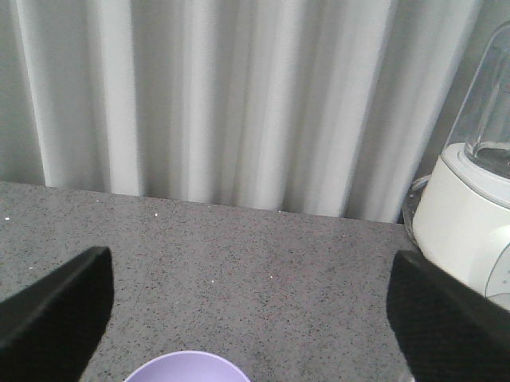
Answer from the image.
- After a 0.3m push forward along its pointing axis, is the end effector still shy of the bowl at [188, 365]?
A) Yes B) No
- B
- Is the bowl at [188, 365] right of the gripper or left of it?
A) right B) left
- B
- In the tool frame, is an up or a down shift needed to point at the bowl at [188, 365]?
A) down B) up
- A
